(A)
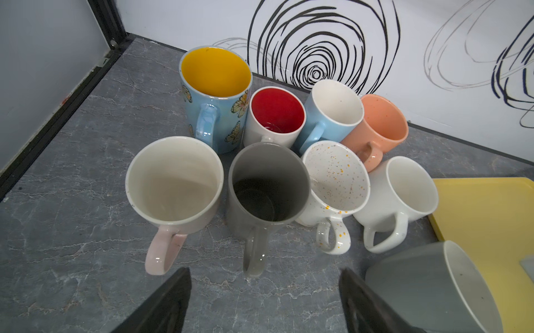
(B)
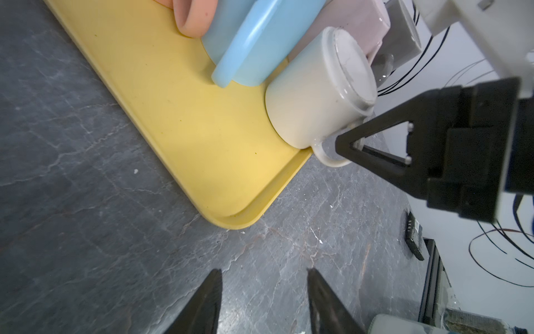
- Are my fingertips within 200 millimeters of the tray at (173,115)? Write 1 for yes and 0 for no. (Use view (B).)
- 1
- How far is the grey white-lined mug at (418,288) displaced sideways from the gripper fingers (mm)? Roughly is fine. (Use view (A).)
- Best guess: 159 millimeters right.
